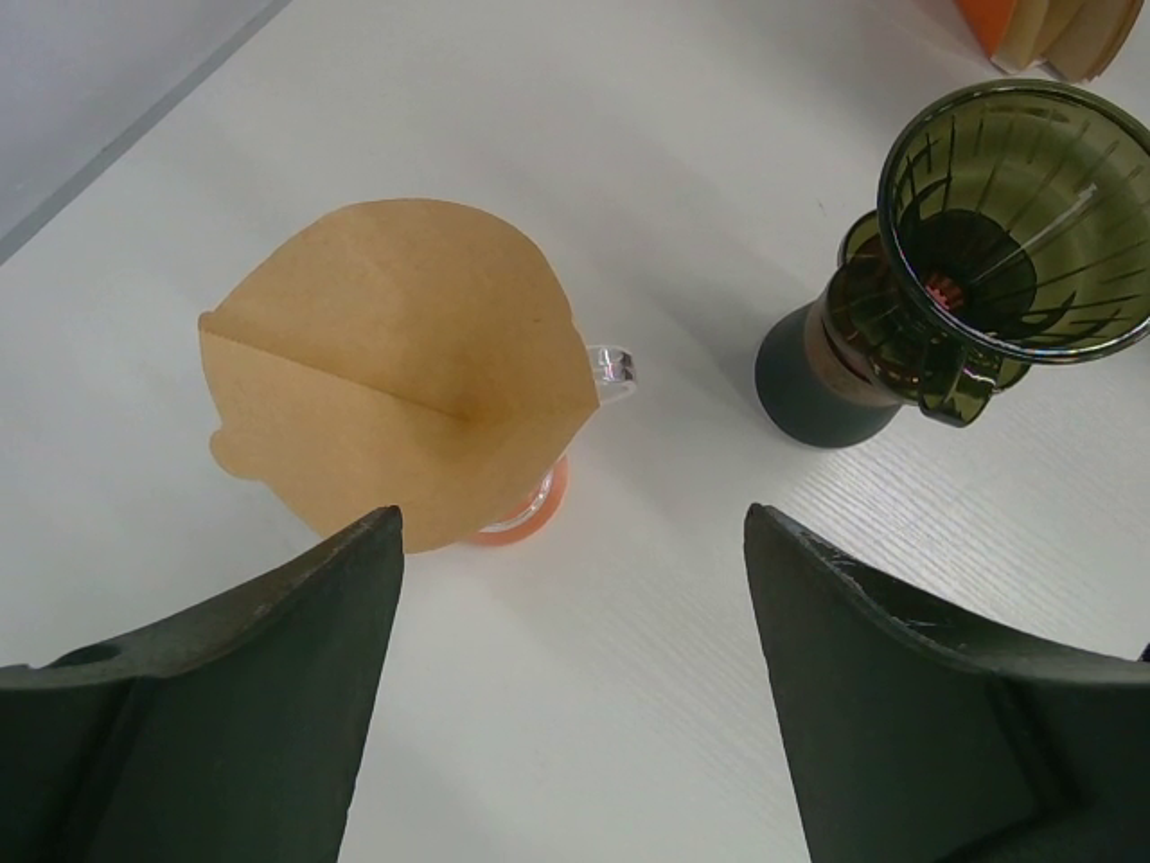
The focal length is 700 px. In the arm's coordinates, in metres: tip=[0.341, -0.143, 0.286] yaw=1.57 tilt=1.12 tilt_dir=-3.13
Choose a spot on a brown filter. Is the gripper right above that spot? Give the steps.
Brown filter: at (398, 360)
Spot straight below the gripper: (591, 575)
Gap right in the picture ≈ -0.065 m
Gap up in the picture ≈ 0.067 m
Picture right, in the arm's axes = (cos(yaw), sin(yaw)) = (cos(1.57), sin(1.57)) = (0.001, 1.000)
Picture up, in the arm's axes = (-sin(yaw), cos(yaw)) = (-1.000, 0.001)
Move = gap right × picture right + gap up × picture up = -0.065 × (0.001, 1.000) + 0.067 × (-1.000, 0.001) = (-0.067, -0.065) m
New position = tip + move = (0.341, -0.143) + (-0.067, -0.065) = (0.274, -0.208) m
Length of the move = √((-0.067)² + (-0.065)²) = 0.093 m
Lined up (within 0.02 m)? 0.093 ≥ 0.02, so no
